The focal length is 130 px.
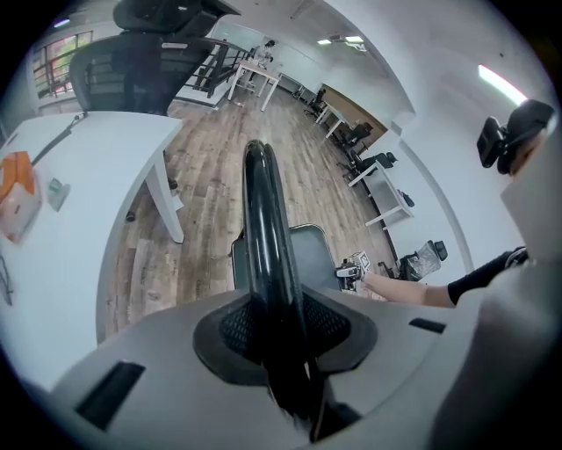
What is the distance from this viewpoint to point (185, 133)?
1126mm

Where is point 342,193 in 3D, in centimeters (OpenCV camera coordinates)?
(107.5, -51.2, 225.2)

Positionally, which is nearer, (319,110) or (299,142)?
(299,142)

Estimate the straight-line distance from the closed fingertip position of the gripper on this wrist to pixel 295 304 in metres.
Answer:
0.034

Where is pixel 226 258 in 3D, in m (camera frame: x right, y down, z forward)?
(-0.391, 0.260, 0.879)

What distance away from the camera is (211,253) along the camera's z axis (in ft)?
2.754

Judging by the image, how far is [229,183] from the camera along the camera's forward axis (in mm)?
1158

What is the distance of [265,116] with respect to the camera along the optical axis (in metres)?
2.243

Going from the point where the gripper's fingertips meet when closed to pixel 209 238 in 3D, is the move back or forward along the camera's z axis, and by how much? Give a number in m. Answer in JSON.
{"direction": "forward", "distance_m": 0.765}

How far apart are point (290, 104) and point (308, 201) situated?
14.494 ft

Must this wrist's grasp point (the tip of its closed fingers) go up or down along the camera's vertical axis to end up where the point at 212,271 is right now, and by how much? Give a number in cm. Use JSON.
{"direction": "down", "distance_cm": 27.4}

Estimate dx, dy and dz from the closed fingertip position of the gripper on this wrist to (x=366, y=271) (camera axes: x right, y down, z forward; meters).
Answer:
(0.341, 0.151, 0.370)

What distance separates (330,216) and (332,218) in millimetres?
34

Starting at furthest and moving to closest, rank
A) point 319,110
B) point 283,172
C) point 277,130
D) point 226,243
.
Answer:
point 319,110 > point 277,130 > point 283,172 > point 226,243

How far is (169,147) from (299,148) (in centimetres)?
198.3

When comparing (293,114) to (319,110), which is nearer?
(293,114)

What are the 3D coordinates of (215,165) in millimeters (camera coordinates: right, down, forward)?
(-650, -550, 1155)

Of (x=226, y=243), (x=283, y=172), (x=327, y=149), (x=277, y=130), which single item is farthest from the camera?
(x=327, y=149)

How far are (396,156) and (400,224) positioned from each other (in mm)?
1620

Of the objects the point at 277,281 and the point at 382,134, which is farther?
the point at 382,134

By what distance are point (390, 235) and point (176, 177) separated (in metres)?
3.676

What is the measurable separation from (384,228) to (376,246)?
2.645 ft

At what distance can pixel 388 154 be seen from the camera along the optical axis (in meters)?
2.363

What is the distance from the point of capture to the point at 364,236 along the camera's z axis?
6.635 ft

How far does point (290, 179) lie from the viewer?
1.651m

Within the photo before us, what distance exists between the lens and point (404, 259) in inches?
62.88

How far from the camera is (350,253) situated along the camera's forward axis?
1.625 m
